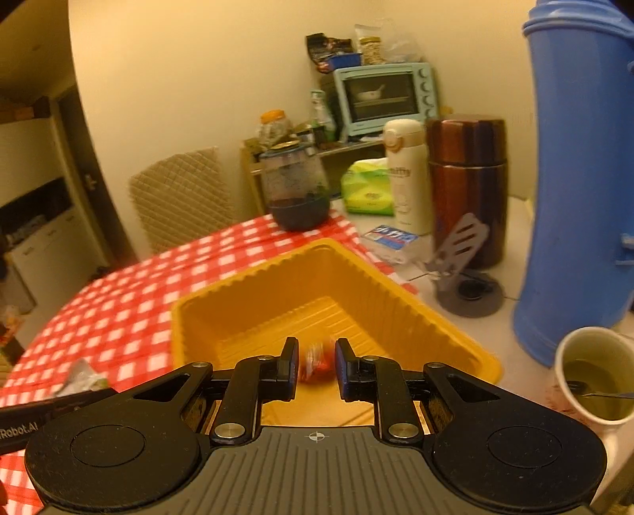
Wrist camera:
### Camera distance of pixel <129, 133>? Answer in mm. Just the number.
1109

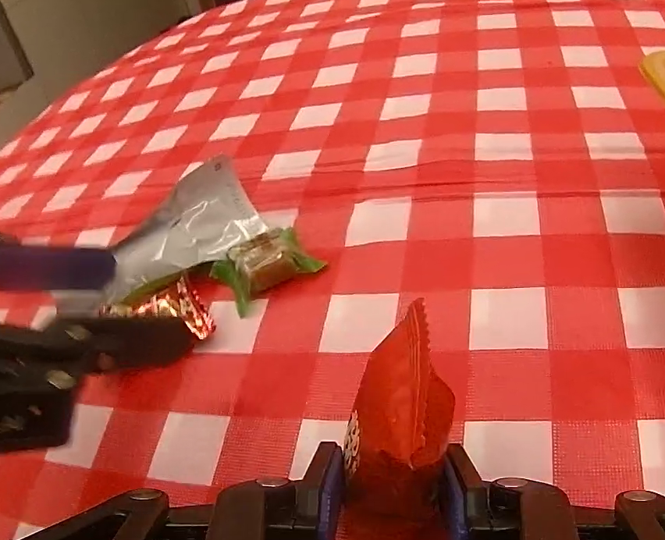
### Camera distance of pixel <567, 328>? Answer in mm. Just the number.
189

